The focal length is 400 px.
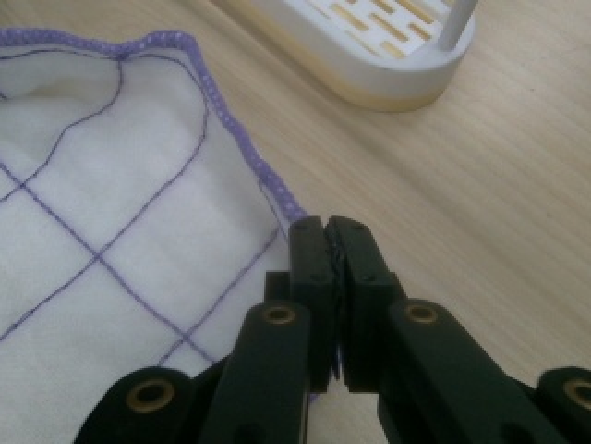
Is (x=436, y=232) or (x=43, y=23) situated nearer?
(x=436, y=232)

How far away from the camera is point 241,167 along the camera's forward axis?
0.162m

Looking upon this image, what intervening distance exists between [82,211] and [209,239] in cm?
5.0

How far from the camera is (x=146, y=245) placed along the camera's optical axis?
0.146 m

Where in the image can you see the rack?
(377, 47)

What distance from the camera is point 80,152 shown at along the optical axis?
160 mm

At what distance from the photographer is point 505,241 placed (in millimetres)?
155

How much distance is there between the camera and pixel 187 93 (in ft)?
0.572

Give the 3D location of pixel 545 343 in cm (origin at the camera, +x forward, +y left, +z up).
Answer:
(14.0, -8.7, -4.2)

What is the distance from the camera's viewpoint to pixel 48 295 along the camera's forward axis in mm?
137

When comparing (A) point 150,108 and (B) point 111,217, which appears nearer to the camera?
(B) point 111,217

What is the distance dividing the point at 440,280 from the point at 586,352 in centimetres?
5.4

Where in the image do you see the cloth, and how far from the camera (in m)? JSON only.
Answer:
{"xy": [36, 230], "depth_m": 0.146}

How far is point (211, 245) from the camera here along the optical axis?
14.8cm

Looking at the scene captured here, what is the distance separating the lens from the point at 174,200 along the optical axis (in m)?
0.154

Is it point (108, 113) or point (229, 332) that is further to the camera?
point (108, 113)

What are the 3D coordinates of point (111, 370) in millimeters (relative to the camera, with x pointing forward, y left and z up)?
(129, 60, -48)

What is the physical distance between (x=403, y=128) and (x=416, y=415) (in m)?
0.135
